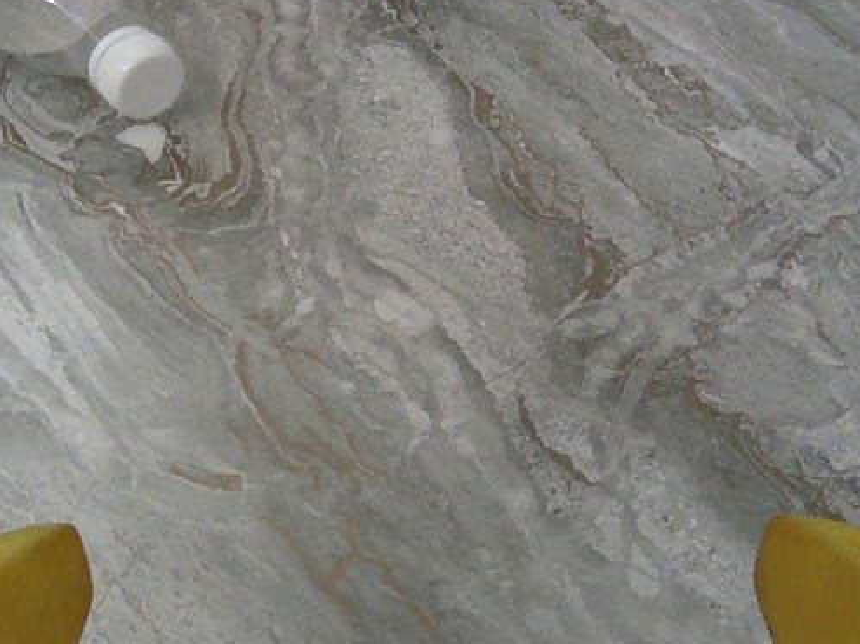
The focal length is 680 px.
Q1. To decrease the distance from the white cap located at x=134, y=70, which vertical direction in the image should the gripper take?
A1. up

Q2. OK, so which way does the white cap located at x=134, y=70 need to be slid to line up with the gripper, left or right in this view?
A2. right

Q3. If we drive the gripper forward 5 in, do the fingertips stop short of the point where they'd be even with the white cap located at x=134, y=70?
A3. yes

